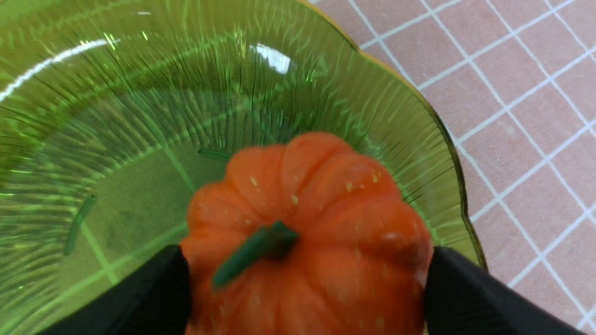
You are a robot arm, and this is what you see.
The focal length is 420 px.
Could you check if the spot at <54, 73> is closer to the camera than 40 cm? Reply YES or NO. YES
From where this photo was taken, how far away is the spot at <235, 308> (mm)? 102 mm
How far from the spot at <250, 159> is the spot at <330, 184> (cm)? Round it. 3 cm
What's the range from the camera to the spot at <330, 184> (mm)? 112 mm
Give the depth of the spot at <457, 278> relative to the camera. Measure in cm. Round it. 10 cm
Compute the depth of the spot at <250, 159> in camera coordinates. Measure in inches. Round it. 5 in
